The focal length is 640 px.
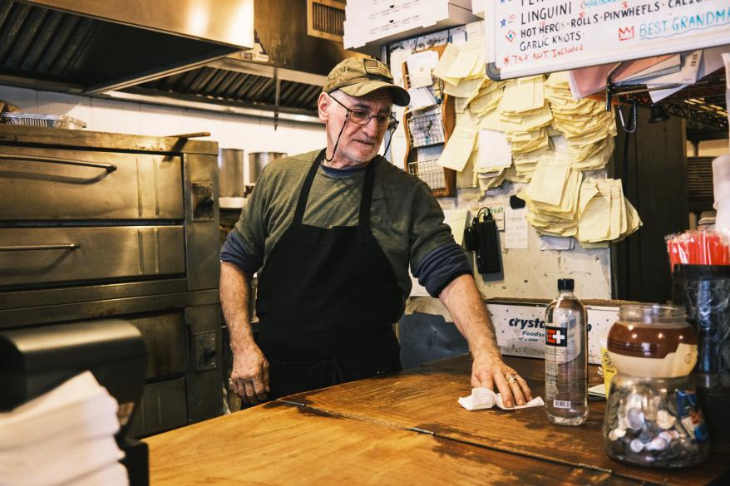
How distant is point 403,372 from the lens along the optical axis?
1.99 m

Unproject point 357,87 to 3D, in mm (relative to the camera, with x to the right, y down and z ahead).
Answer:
(-27, -540, 2230)

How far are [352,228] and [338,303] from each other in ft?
0.88

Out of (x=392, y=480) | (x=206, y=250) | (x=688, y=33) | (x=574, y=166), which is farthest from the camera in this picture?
(x=206, y=250)

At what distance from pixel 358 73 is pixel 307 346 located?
3.16 feet

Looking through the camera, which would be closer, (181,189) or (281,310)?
(281,310)

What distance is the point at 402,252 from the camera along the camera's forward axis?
7.35ft

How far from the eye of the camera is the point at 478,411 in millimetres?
1527

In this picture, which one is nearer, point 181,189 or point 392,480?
point 392,480

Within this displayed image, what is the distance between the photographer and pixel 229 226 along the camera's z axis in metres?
3.78

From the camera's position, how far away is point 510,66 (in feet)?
5.27

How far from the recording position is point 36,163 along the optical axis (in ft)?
8.38

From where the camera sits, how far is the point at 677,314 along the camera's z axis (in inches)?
45.9

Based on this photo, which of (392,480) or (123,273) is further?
(123,273)

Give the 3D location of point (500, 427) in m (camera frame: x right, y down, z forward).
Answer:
(0.30, 0.40, 1.40)

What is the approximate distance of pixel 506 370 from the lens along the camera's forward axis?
5.54ft

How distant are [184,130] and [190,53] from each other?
1.65m

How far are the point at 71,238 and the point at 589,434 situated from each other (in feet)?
7.11

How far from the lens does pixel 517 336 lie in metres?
2.23

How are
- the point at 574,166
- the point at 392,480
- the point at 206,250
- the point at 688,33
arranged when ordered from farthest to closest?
the point at 206,250, the point at 574,166, the point at 688,33, the point at 392,480

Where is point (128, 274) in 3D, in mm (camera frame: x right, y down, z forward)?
(-1033, 138, 2807)

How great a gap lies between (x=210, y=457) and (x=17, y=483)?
0.60 metres

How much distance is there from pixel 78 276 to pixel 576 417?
2.09 meters
